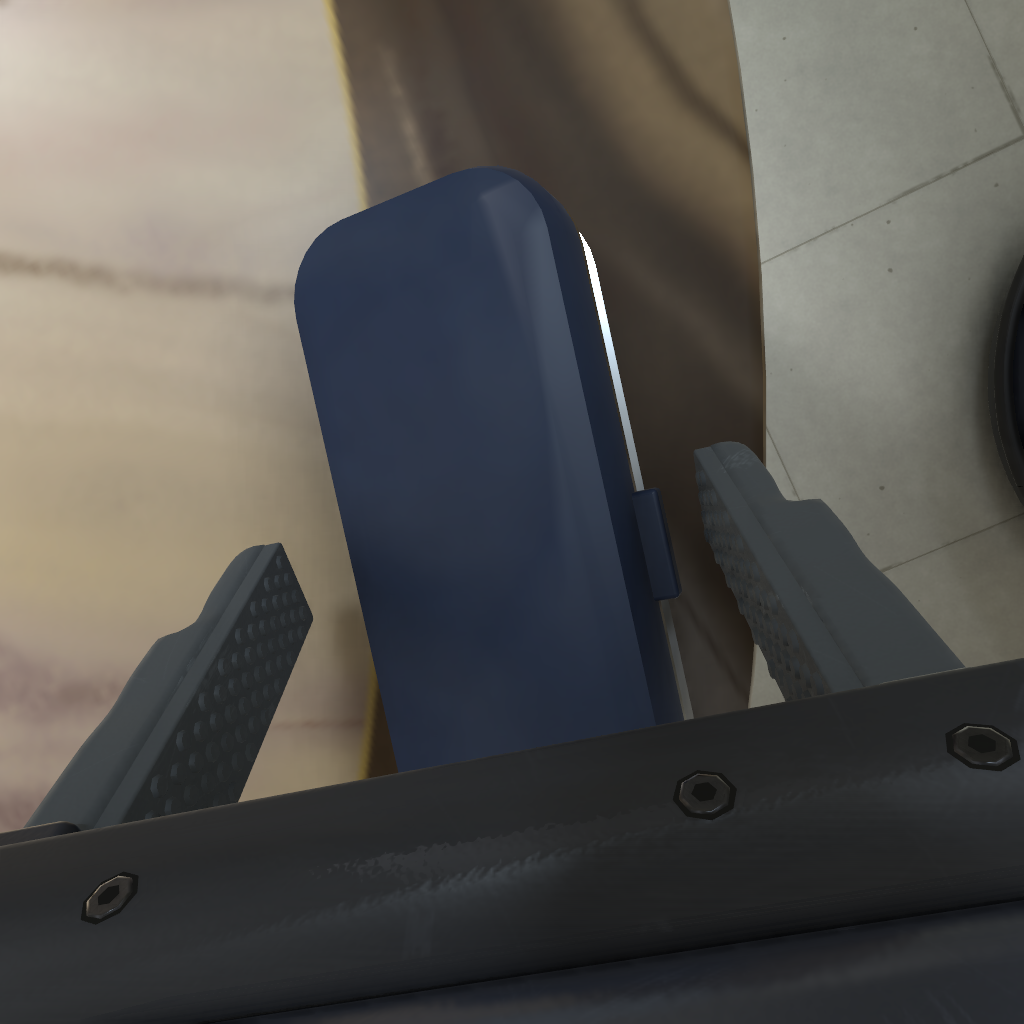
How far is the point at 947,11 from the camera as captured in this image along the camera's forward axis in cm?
87.5

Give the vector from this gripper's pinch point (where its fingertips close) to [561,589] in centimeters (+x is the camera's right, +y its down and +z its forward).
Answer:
(1.3, 0.9, -1.4)

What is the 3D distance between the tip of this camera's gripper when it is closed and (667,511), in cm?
5.6

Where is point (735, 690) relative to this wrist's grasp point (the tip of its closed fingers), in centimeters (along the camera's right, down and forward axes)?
(6.0, 4.0, 3.5)

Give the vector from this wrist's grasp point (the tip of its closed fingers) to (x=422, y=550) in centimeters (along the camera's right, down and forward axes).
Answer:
(-1.4, 0.2, -0.3)

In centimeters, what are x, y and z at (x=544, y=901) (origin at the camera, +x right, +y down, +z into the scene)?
(0.2, 2.8, 5.4)

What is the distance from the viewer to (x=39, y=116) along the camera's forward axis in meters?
0.20

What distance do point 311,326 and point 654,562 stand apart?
0.09 meters

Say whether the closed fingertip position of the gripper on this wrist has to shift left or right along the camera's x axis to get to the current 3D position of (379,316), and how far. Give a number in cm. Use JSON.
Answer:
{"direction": "left", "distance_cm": 2.2}

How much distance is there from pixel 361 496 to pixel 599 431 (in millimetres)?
51

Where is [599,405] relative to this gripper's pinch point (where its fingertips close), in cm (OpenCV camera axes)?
(2.0, -2.5, -1.4)

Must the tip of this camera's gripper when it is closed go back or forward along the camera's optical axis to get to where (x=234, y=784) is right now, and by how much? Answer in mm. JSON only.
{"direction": "back", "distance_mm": 38}

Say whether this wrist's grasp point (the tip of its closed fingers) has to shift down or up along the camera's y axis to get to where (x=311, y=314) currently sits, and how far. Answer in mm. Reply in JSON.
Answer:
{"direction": "up", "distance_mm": 46}

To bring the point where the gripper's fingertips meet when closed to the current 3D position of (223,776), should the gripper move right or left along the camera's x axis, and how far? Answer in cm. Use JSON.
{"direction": "left", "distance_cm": 4.0}

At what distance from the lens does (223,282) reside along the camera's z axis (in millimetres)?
201

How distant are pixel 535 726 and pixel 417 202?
4.10 inches

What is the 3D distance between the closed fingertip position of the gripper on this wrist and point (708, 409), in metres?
0.07

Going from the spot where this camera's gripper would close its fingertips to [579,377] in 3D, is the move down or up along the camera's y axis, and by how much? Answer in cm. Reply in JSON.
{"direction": "up", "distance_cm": 3.0}

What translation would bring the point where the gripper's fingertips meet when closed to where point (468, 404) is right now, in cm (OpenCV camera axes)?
(-0.4, -2.6, -1.1)

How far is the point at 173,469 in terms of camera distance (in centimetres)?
20.6
